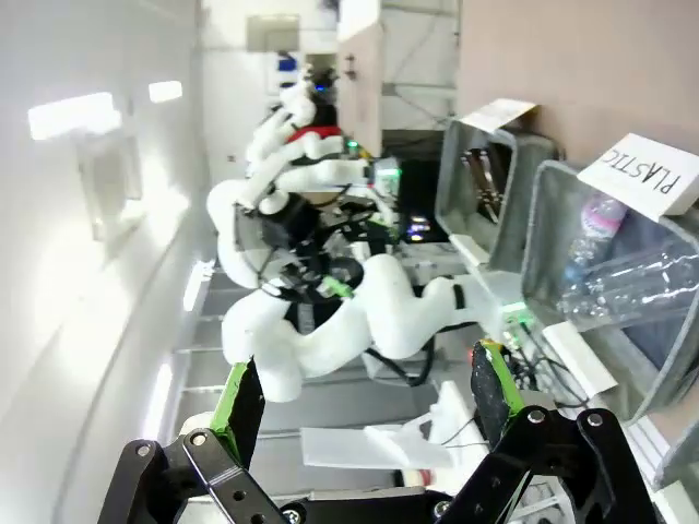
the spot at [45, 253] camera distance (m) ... 1.73
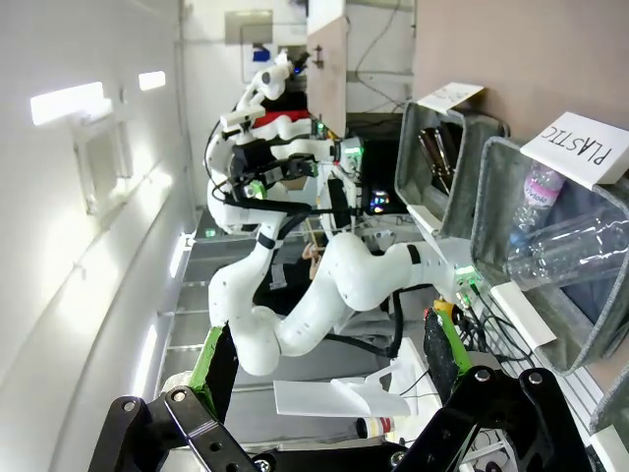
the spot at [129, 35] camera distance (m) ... 2.79
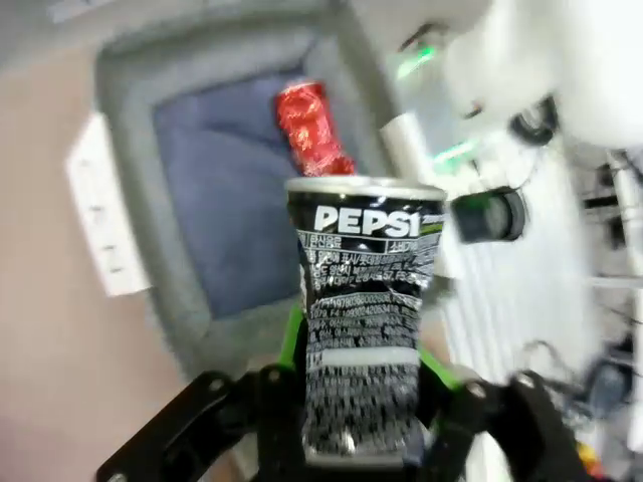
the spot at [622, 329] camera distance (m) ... 0.65
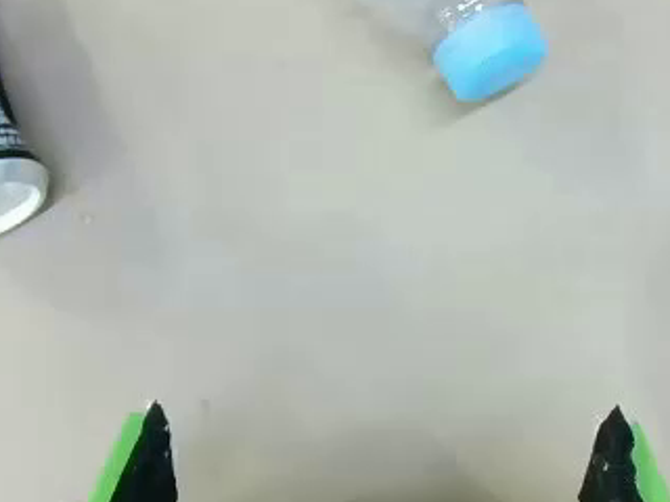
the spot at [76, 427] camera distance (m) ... 0.25
